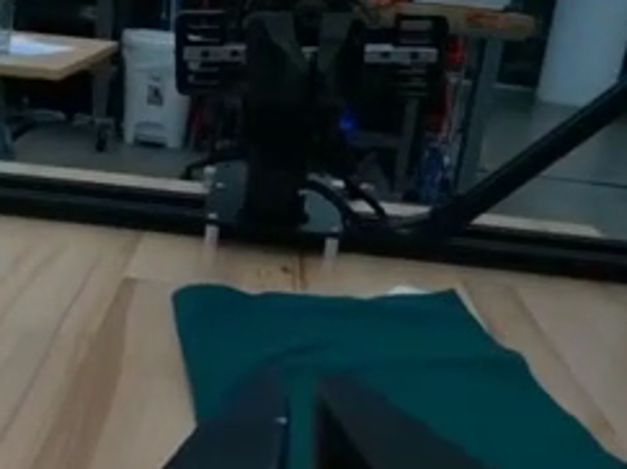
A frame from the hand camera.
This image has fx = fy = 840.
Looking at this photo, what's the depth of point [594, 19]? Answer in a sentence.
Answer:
The camera is separated from point [594, 19] by 529.2 cm.
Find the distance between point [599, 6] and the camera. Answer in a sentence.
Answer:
Point [599, 6] is at a depth of 527.4 cm.
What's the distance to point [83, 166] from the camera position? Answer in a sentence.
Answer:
Point [83, 166] sits 417.9 cm from the camera.
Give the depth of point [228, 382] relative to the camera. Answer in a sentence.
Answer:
In this image, the depth of point [228, 382] is roughly 49.9 cm.
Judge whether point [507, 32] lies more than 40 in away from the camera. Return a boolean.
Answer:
True
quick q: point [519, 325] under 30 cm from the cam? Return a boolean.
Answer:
False
